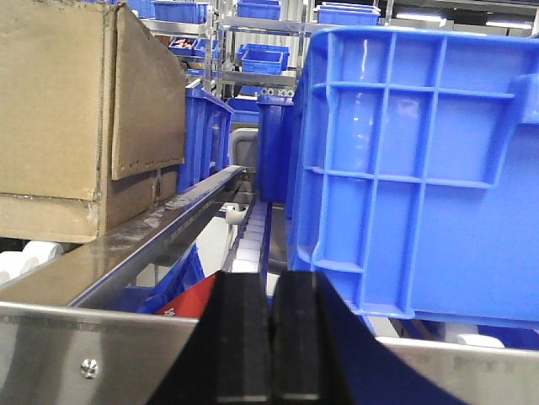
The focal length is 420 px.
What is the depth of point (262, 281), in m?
0.107
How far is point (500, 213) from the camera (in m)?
0.257
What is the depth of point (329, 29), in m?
0.241
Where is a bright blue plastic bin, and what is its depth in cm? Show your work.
Position in the image: (412, 169)
Edge pixels: (410, 318), (425, 30)
Span in the image = √((425 − 410)² + (318 − 30)²) = 288 px
Actual span ≈ 17.1 cm
Depth = focal length × actual span / span in the image = 420 × 17.1 / 288 = 24.9 cm
